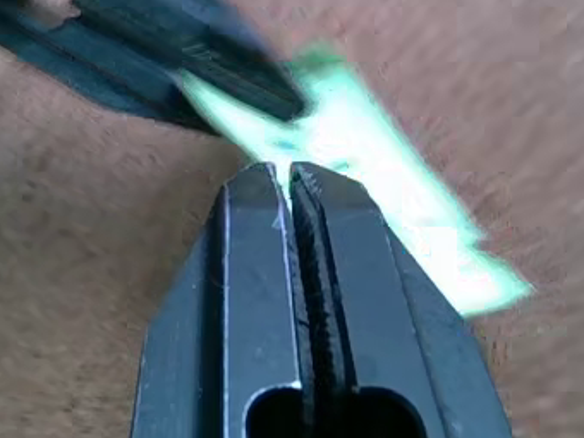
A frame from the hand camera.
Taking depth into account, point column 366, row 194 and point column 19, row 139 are 138 millimeters apart.
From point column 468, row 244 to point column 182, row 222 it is 63 millimeters.
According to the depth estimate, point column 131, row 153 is 172 millimeters from the camera.
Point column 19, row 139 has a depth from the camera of 190 millimeters.
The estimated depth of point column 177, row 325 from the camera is 69 millimeters.
